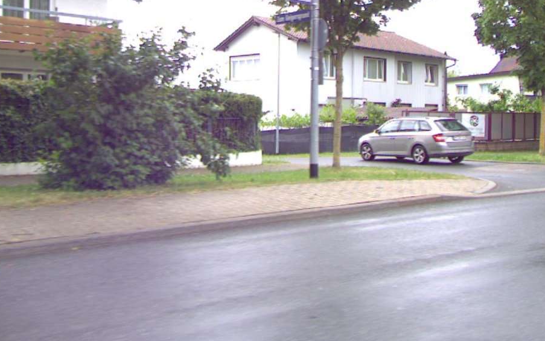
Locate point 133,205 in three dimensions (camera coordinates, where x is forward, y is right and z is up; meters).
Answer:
(7.15, -1.69, -0.42)

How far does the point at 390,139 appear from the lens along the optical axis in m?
20.7

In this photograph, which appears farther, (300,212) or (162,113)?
(162,113)

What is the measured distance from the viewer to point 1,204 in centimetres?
690

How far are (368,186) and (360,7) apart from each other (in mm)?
5593

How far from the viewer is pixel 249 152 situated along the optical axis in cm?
1855

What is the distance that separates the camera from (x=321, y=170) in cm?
1283

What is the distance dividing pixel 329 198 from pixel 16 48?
12344mm

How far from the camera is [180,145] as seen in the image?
10.3 meters

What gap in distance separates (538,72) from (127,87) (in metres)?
16.8

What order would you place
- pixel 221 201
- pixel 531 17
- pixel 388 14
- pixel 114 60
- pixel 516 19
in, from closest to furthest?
pixel 221 201 < pixel 114 60 < pixel 388 14 < pixel 531 17 < pixel 516 19

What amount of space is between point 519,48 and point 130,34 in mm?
16055

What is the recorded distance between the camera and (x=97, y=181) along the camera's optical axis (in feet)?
31.3

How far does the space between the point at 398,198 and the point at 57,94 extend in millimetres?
5549

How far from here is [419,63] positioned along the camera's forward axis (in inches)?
1787

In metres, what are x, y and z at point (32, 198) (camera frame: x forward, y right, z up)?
(7.52, -3.14, -0.36)

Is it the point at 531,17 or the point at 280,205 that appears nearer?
the point at 280,205

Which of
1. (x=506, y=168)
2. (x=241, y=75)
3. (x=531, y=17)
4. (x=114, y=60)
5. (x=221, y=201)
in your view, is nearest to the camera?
(x=221, y=201)

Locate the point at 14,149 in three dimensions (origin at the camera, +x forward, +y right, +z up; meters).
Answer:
(12.89, -5.88, 0.43)

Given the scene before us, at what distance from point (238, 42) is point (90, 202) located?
32667 mm

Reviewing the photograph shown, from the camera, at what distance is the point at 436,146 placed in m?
18.9

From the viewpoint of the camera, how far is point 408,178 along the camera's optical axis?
1113 cm

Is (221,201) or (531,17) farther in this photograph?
(531,17)
